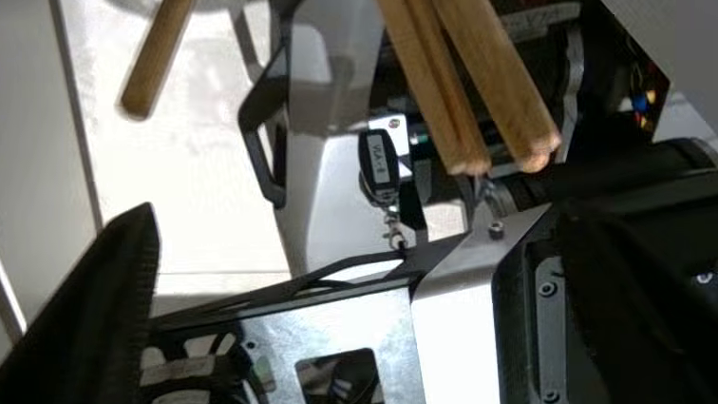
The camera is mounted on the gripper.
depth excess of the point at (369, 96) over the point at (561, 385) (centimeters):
18
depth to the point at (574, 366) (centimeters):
42
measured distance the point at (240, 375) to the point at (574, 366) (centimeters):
22
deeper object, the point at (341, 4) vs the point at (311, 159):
point at (311, 159)
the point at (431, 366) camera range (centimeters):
40
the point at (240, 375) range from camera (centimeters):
38
